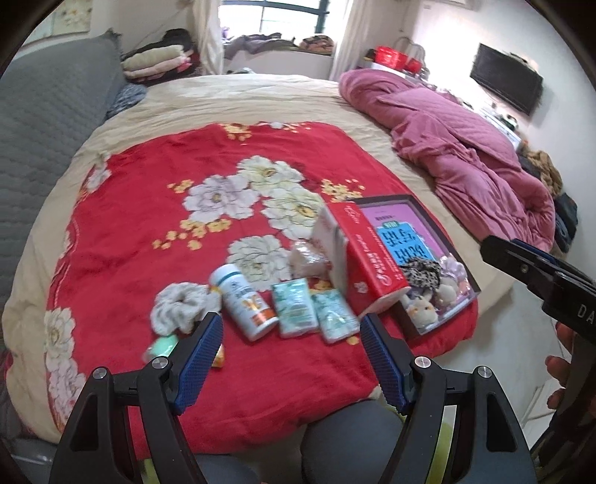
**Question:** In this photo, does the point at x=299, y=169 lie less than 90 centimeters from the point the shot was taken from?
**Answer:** yes

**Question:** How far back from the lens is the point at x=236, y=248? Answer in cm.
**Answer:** 38.7 centimeters

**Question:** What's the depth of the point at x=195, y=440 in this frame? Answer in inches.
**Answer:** 7.9 inches

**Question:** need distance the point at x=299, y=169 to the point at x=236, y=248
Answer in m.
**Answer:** 0.292 meters

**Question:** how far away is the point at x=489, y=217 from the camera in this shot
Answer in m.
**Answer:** 0.499 meters

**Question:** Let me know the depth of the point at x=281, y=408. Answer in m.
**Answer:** 0.242 meters

